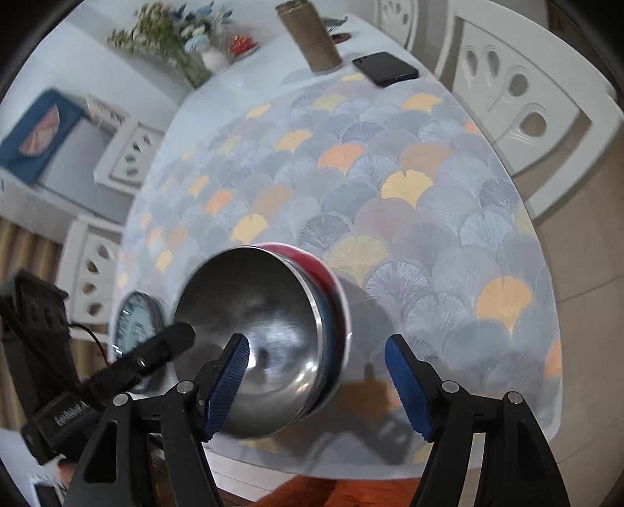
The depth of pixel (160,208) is 41.9 centimeters.
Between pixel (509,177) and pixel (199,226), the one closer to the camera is pixel (509,177).
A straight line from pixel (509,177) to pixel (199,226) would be 41.4 centimeters long.
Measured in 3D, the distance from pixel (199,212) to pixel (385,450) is 40.1 centimeters.
